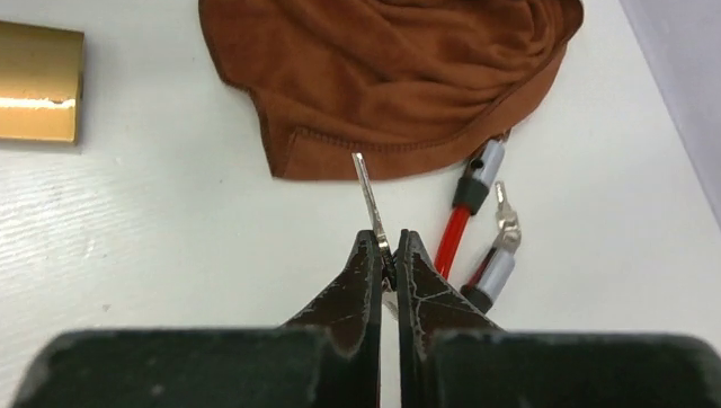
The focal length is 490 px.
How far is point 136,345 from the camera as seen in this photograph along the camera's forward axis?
36 mm

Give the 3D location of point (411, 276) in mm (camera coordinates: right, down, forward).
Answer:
(11, 15, 104)

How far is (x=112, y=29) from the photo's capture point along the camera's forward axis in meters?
0.302

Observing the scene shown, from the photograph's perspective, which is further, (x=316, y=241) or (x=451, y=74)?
(x=451, y=74)

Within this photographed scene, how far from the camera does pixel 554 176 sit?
1.353 feet

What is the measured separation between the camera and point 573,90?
449mm

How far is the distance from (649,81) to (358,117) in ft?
1.191

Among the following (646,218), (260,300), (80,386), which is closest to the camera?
(80,386)

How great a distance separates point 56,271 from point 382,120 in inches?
8.36

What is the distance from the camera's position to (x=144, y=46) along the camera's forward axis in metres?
0.307

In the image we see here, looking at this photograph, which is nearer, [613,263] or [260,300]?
[260,300]

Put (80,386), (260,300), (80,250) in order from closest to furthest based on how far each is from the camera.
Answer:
(80,386)
(80,250)
(260,300)

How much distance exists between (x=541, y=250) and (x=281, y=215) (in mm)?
212

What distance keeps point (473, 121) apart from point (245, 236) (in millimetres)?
192

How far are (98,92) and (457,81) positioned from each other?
9.41 inches

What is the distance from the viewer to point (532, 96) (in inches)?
15.46

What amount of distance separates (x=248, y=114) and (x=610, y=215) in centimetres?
32.5

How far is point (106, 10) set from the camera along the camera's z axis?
11.95 inches

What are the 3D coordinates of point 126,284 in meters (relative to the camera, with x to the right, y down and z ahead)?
(-0.125, 0.043, 0.273)

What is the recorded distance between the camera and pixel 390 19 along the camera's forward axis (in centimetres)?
37.0

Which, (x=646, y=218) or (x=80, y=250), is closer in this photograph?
(x=80, y=250)

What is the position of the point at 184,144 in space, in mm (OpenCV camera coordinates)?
(-106, -36, 302)

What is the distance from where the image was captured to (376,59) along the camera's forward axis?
0.343 metres
